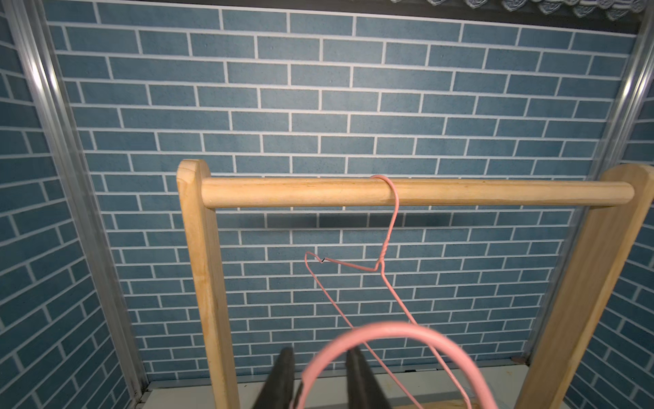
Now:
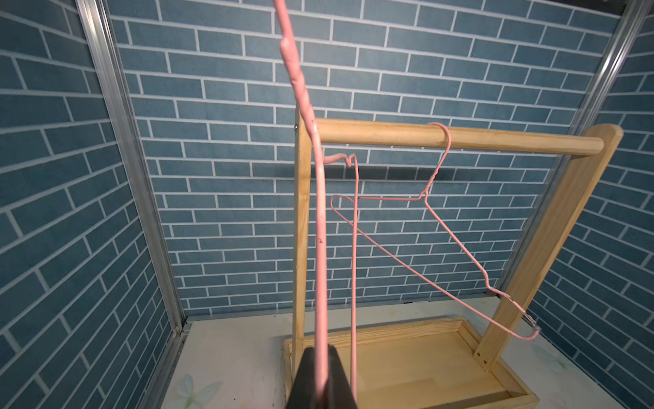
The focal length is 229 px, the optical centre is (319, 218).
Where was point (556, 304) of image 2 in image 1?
[609, 385]
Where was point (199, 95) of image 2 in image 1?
[154, 148]
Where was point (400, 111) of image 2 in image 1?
[376, 153]
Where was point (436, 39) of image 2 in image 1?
[410, 74]
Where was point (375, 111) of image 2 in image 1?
[347, 155]
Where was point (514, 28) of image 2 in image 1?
[502, 57]
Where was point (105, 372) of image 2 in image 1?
out of view
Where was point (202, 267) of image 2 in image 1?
[165, 327]
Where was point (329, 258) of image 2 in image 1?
[309, 316]
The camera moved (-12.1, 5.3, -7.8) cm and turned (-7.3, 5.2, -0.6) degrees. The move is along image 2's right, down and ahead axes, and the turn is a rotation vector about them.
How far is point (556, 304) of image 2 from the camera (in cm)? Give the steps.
Same point in image 1: (609, 385)
Lens distortion: small, but non-square pixels can throw off triangulation
Estimated depth ≈ 75.3 cm
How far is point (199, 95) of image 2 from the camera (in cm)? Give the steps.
Same point in image 1: (154, 148)
Lens distortion: small, but non-square pixels can throw off triangulation
Estimated depth ≈ 49.7 cm
